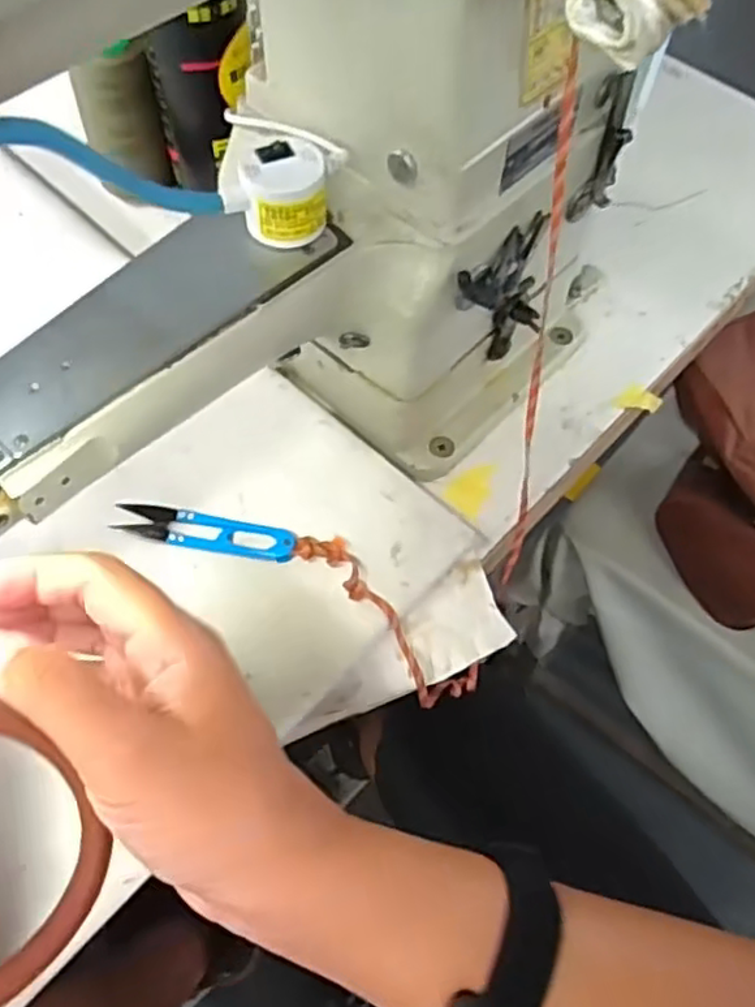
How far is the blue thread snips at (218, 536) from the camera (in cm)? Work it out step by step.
Opposite edges: (117, 507), (299, 541)
Physical size ≈ 10.1 cm
Apparent size = sqrt((299 - 117)^2 + (541 - 507)^2) = 185 px
Focal length ≈ 790 px
Depth = focal length * physical size / apparent size = 790 * 10.1 / 185 = 43.1 cm
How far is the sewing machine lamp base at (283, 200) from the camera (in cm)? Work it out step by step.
Opposite edges: (283, 137), (283, 250)
Physical size ≈ 4.9 cm
Apparent size = 250 - 137 = 113 px
Depth = focal length * physical size / apparent size = 790 * 4.9 / 113 = 34.3 cm
